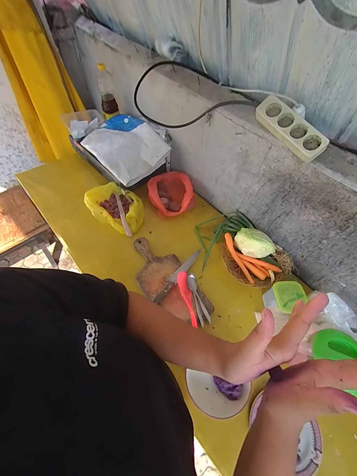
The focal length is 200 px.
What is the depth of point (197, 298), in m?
0.648
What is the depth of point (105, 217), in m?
0.787
